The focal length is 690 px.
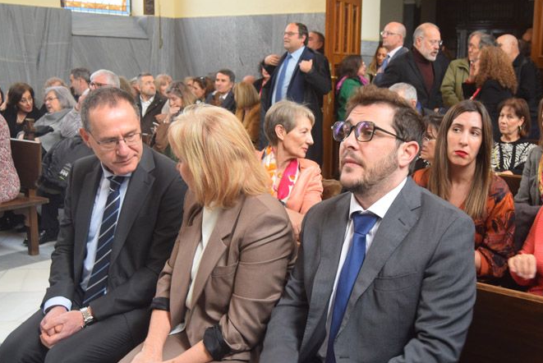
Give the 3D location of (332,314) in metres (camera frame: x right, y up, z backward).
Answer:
(0.18, -0.40, -2.04)

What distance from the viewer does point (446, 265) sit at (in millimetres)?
1905

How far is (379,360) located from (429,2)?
42.0 feet

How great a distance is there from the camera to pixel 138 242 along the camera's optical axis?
282cm

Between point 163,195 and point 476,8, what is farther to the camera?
point 476,8

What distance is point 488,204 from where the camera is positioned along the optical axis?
288 cm

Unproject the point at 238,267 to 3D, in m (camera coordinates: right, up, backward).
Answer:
(-0.11, -0.29, -2.33)

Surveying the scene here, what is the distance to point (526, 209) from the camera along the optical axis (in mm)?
3063

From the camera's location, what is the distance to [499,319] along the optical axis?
2.12m

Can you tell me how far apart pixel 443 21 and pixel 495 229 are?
467 inches

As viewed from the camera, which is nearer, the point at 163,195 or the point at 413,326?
the point at 413,326

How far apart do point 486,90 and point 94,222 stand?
362 cm

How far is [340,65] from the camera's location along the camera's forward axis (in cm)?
773

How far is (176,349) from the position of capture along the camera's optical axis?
2.45m

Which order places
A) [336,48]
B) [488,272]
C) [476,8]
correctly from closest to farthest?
[488,272] < [336,48] < [476,8]

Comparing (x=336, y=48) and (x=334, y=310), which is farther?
(x=336, y=48)

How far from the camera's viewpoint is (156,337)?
8.10ft

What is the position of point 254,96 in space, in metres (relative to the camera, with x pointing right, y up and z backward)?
(-0.16, 0.80, -6.52)

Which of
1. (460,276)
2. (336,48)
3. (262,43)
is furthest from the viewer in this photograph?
(262,43)

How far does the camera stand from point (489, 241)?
283 cm

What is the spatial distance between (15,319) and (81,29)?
715 centimetres

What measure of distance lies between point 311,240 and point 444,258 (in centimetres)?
44

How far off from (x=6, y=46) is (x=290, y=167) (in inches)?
282
